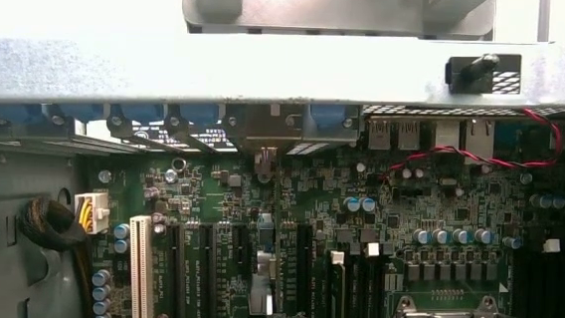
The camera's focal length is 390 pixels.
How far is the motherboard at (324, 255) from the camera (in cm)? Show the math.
Real span ~ 27.3 cm
Opposite edges: (93, 249), (512, 261)
Span in the image = sqrt((512 - 93)**2 + (261 - 249)**2) = 419 px
Depth = focal length * real span / span in the image = 390 * 27.3 / 419 = 25.4 cm
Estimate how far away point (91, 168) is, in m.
0.245
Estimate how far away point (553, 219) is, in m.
0.255
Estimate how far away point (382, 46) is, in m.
0.097
